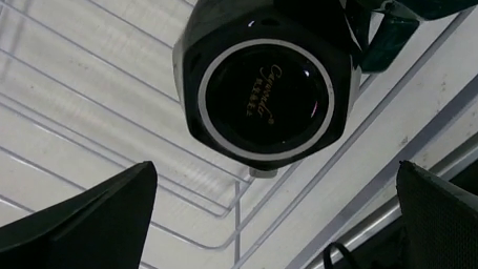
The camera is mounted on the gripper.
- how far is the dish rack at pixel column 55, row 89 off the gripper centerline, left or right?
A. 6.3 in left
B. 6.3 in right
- A
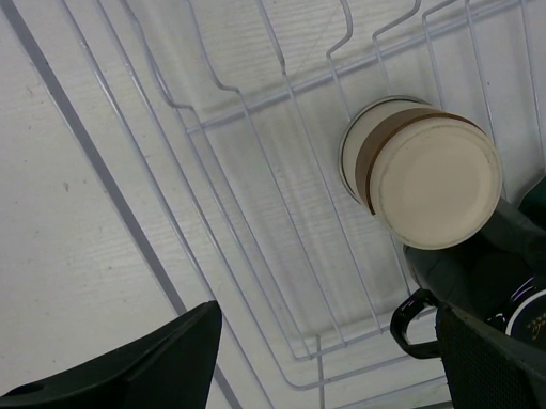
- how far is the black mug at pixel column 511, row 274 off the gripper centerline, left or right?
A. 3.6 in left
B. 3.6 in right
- B
